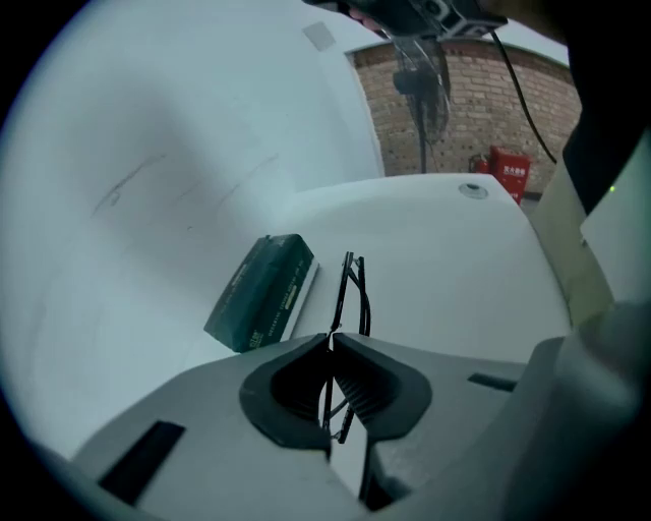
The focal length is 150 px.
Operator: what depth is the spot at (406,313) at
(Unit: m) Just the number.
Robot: 0.164
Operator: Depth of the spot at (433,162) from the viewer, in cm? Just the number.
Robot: 113.7
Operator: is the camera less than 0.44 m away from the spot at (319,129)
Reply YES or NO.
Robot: NO
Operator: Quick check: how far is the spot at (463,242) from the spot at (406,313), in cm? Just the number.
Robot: 14.6
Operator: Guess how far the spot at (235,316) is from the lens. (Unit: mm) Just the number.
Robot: 141
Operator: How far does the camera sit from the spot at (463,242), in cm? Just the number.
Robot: 18.8
